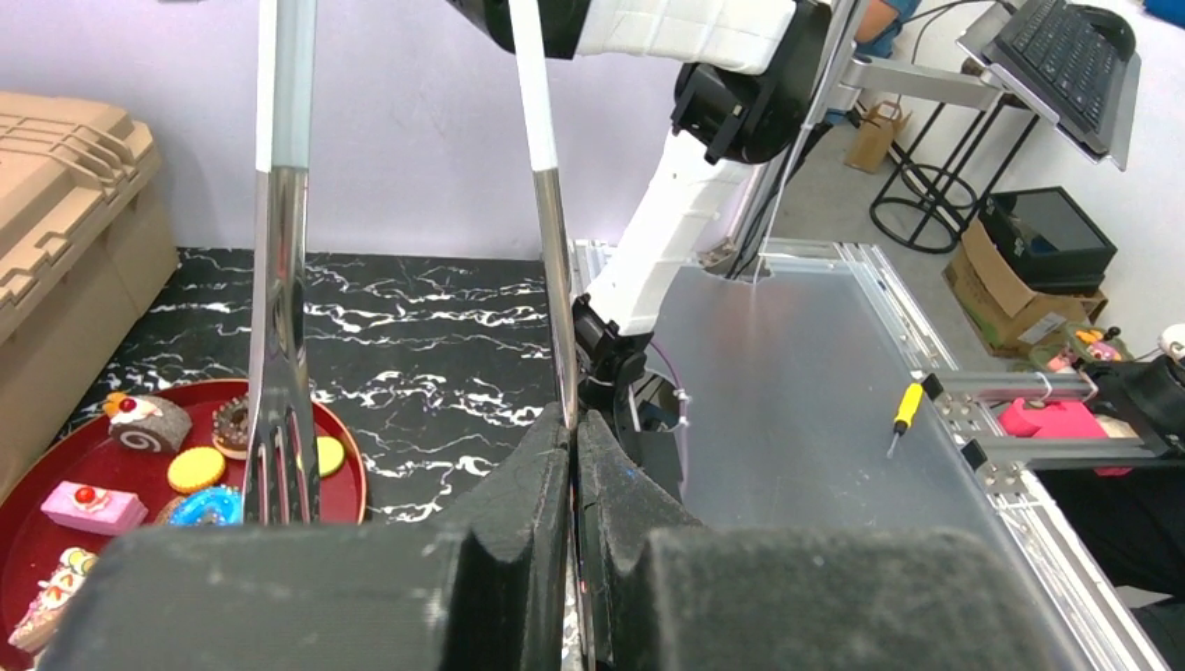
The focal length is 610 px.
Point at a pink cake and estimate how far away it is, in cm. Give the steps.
Location: (88, 509)
Edge pixels: (89, 532), (97, 488)
Size in the image = √((97 - 89)² + (532 - 488)²) = 45 px
True size ≈ 3.8 cm
Distance from the camera = focal length · true size / size in the image = 610 · 3.8 / 45 = 51.5 cm
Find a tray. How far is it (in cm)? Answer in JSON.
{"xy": [88, 460], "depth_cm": 57.1}
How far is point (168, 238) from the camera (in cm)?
72.1
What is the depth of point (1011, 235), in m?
2.033
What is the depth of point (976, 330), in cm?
216.6
